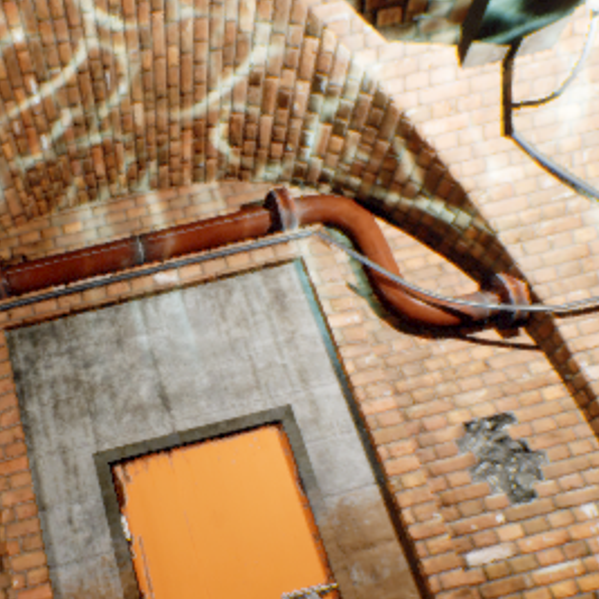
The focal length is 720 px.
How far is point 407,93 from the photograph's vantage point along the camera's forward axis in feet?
14.8

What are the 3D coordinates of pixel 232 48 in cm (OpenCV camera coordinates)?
(-43, -142, 429)

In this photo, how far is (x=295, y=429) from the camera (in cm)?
438

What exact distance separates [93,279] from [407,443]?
2223mm

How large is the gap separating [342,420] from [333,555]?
2.70 feet

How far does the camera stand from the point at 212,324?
4.67m

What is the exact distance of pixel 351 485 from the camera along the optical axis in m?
4.29

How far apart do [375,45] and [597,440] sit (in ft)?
8.79

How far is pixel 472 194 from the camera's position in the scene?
15.7 ft

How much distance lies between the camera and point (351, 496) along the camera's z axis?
4.26 metres

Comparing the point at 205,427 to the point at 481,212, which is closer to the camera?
the point at 205,427

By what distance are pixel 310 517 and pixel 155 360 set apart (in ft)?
4.45

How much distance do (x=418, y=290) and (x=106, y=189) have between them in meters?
2.22

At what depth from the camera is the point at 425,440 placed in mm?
4590

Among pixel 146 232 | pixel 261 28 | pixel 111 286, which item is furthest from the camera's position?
pixel 146 232

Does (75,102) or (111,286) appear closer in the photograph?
(75,102)

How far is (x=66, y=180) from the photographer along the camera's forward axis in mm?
4783

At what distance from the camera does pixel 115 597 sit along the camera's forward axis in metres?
3.76

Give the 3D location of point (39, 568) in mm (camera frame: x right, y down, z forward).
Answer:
(-1451, 1512, 3688)

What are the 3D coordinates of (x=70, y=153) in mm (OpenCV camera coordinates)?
(-1505, -941, 4587)

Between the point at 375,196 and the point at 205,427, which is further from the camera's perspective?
the point at 375,196

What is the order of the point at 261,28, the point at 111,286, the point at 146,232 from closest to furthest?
1. the point at 261,28
2. the point at 111,286
3. the point at 146,232

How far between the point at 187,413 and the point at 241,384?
1.28 ft
